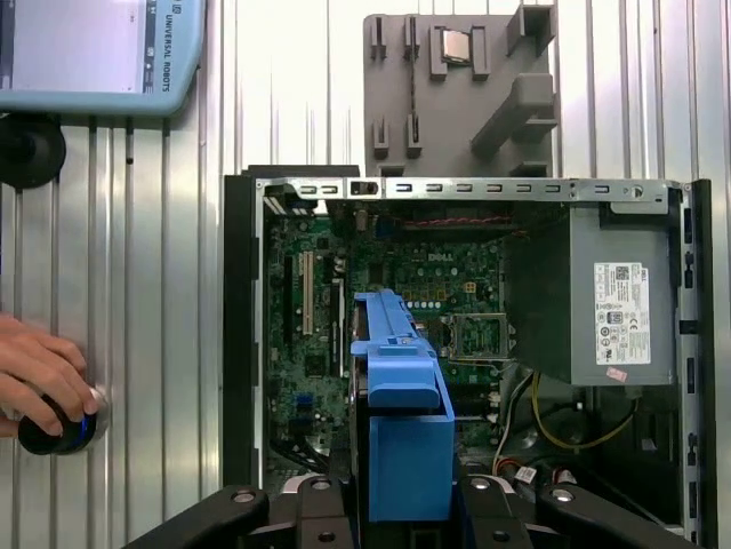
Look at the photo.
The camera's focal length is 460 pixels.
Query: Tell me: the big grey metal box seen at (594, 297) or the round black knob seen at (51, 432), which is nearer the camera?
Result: big grey metal box
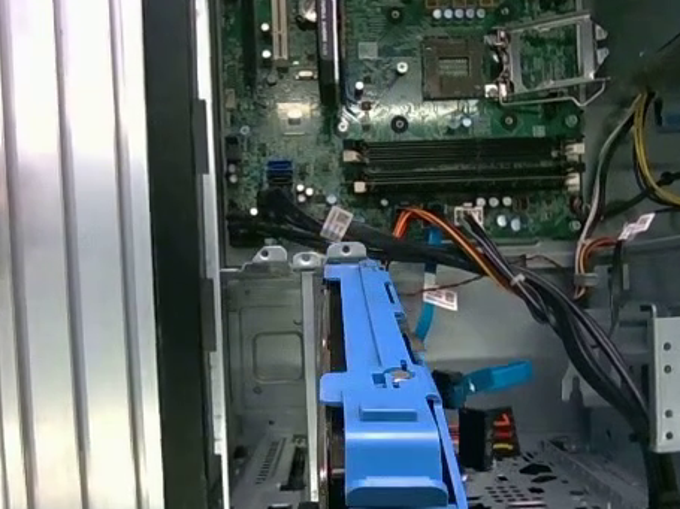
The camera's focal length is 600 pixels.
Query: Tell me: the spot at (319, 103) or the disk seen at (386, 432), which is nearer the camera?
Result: disk seen at (386, 432)
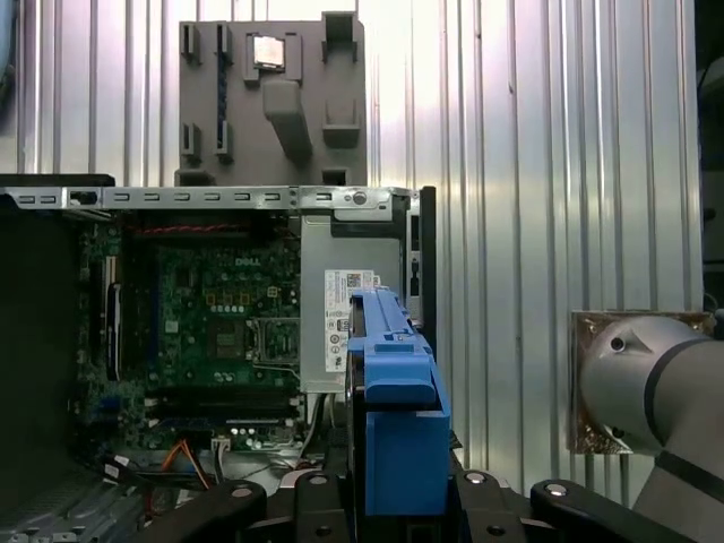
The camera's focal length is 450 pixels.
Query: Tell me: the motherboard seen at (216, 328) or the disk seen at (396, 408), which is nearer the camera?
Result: disk
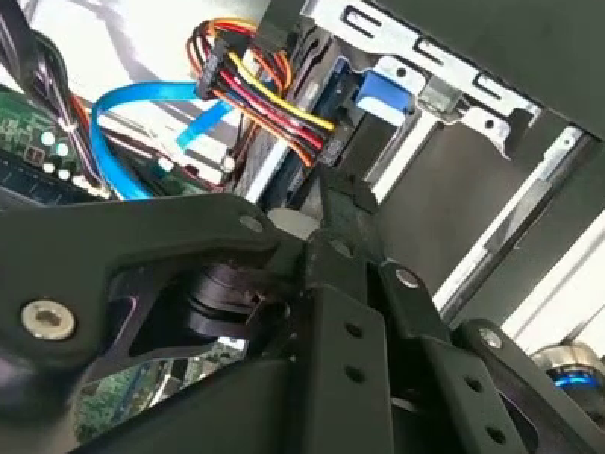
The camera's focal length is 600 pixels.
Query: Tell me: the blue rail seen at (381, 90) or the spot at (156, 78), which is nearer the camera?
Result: blue rail seen at (381, 90)
